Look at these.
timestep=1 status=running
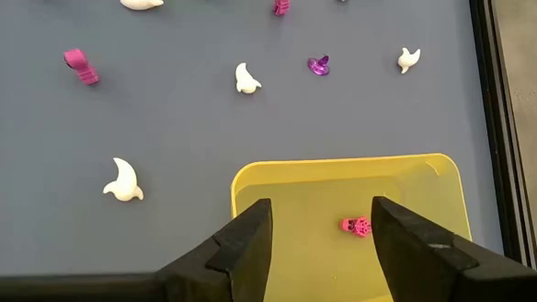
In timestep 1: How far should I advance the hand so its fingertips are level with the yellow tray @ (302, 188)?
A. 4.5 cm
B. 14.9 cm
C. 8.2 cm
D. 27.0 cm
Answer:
B.
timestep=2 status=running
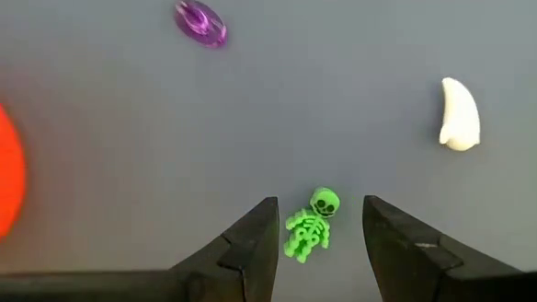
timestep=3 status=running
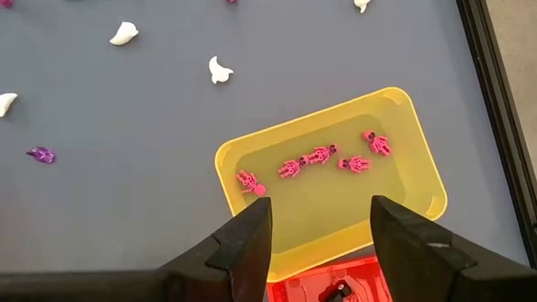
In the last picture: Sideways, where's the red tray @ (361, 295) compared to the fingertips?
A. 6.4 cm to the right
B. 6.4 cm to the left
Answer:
A.
